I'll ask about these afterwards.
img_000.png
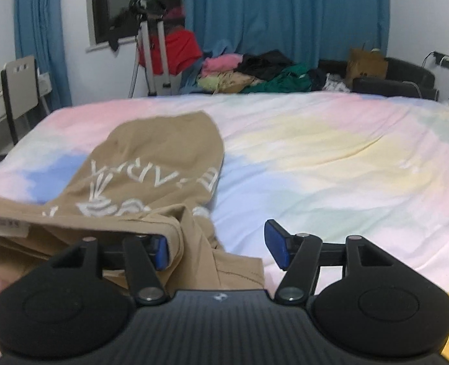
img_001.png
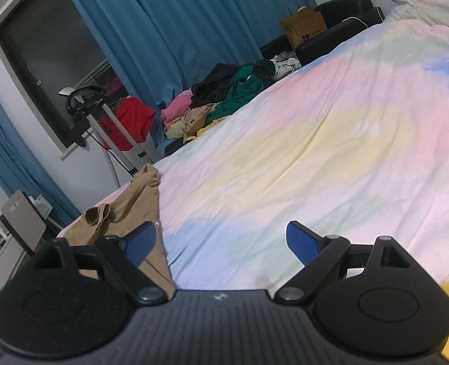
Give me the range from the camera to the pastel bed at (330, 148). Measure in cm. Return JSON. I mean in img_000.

{"value_cm": 43.3}

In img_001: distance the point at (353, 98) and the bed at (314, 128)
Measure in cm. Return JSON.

{"value_cm": 12.1}

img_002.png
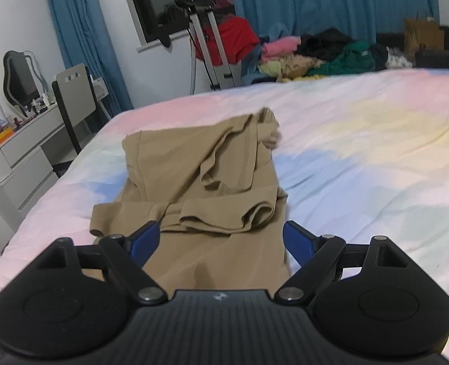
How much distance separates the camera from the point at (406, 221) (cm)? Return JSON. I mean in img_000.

{"value_cm": 26.0}

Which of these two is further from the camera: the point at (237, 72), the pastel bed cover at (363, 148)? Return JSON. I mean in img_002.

{"value": "point at (237, 72)"}

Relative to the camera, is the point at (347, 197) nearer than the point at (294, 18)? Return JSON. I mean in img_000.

{"value": true}

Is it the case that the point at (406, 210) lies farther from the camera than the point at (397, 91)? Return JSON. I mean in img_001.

{"value": false}

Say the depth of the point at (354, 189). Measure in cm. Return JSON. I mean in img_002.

{"value_cm": 28.6}

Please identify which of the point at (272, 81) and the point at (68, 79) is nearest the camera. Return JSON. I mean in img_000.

{"value": "point at (272, 81)"}

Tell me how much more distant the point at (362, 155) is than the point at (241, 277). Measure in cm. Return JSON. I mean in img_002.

{"value_cm": 10.6}

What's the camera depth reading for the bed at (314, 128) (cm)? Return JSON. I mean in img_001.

{"value_cm": 44.3}

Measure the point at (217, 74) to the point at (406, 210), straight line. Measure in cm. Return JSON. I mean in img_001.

{"value_cm": 139.8}

